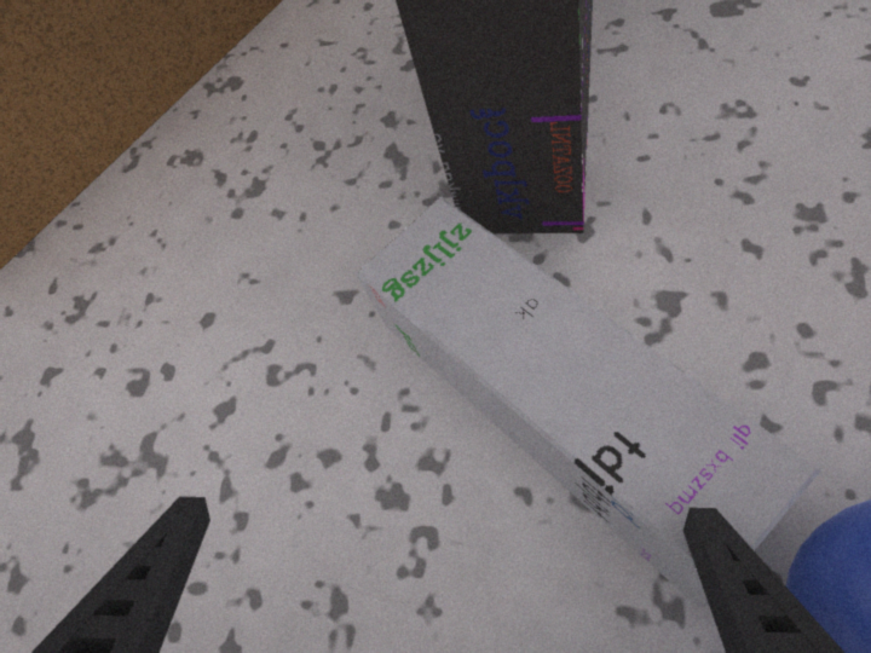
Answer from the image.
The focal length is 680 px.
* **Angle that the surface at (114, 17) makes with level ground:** 90 degrees
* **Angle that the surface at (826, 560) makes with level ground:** 63 degrees
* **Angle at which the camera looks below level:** 60 degrees
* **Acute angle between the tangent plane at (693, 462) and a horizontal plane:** 0 degrees
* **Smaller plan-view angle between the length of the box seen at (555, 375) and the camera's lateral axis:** 46 degrees
